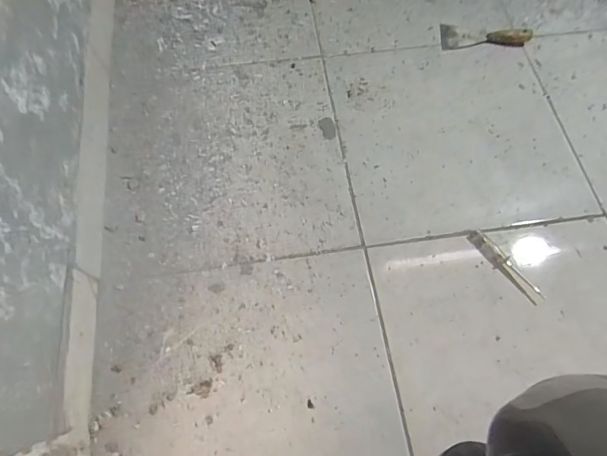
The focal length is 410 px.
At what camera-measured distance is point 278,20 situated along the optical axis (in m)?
0.822

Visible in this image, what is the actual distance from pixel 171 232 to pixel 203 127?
0.203m

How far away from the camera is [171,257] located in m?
0.636

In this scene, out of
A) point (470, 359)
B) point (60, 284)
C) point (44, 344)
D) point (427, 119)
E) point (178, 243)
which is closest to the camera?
point (44, 344)

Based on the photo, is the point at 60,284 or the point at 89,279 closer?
the point at 60,284

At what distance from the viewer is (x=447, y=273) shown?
622 millimetres

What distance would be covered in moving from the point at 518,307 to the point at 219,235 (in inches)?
18.13

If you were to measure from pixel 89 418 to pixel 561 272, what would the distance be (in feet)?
2.297

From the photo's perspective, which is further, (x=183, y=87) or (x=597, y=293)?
(x=183, y=87)

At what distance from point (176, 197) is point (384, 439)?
0.473 metres

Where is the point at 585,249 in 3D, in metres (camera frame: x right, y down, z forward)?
(0.433, 0.033, 0.630)

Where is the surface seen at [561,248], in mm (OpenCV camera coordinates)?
(398, 31, 635)

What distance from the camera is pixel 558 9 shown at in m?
0.838

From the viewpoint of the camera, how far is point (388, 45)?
0.804 metres

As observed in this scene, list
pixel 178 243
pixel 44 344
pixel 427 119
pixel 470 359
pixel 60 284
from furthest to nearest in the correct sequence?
pixel 427 119 > pixel 178 243 > pixel 470 359 > pixel 60 284 > pixel 44 344

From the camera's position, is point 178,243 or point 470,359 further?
point 178,243

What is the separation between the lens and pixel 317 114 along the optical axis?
2.429 feet

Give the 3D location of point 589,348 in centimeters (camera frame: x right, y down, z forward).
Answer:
(41.2, 17.3, 59.2)

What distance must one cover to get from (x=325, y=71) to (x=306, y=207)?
28.9cm

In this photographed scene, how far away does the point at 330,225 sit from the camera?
2.162 feet

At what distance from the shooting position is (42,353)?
17.93 inches

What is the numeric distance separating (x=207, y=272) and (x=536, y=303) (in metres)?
0.491

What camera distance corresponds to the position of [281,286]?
61.6 cm
